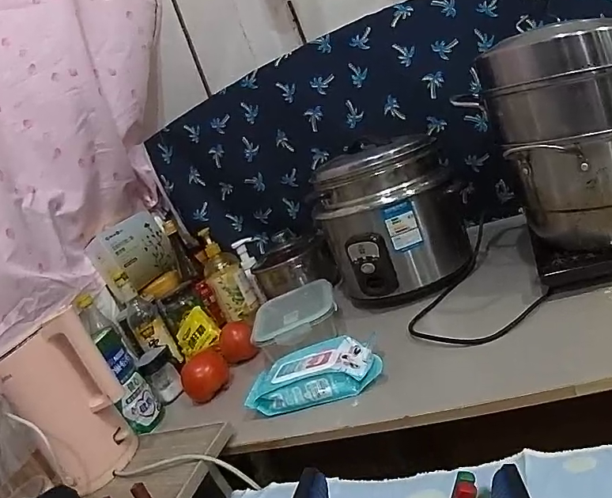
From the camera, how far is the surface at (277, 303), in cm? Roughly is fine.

89cm

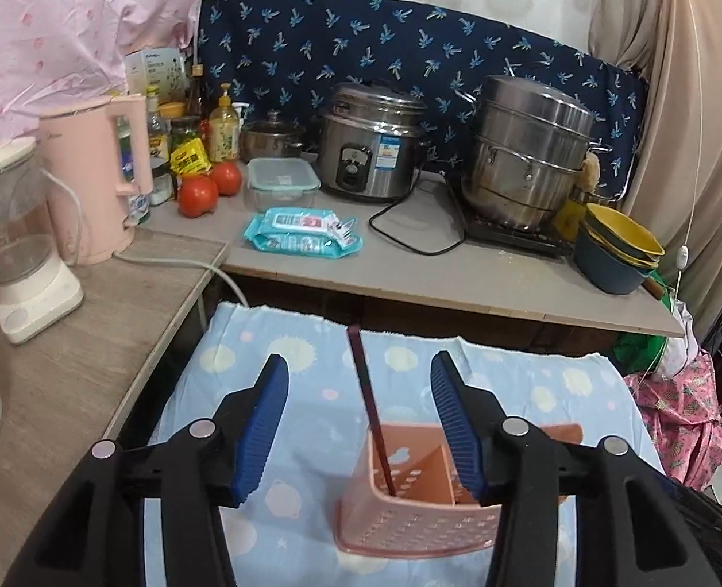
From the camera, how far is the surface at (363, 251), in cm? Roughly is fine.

64cm

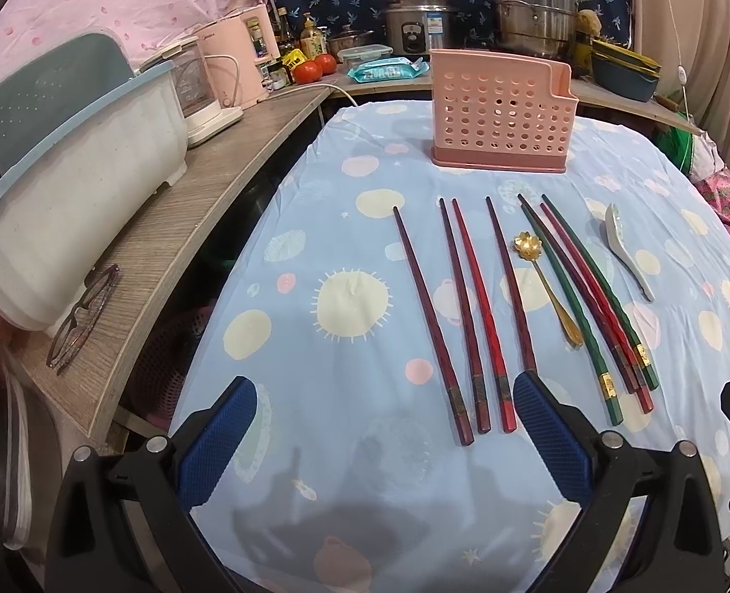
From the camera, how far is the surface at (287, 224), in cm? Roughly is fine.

33cm

